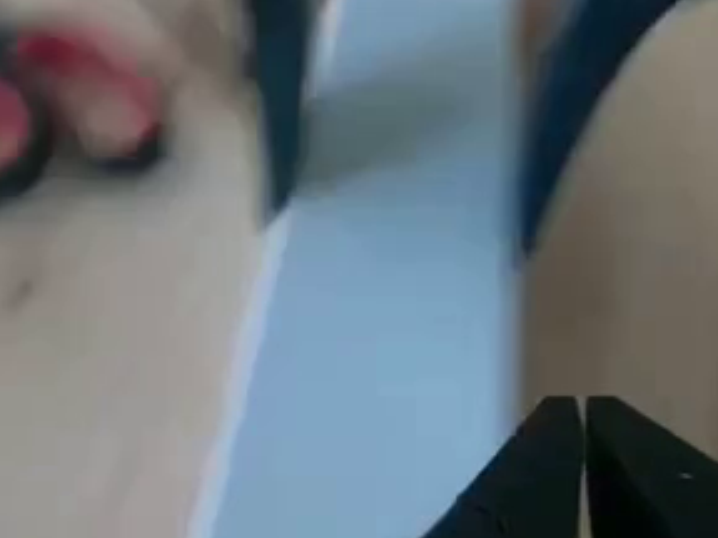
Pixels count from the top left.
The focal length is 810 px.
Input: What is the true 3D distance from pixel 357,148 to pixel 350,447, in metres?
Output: ~0.08 metres
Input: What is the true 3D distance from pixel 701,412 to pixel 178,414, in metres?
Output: ~0.14 metres
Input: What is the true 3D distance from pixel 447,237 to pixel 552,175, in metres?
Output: ~0.03 metres
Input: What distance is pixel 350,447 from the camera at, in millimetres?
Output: It's about 152 millimetres away.
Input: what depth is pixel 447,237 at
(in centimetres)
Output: Depth: 18 centimetres.
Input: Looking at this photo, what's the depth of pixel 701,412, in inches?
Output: The camera is 9 inches from pixel 701,412.
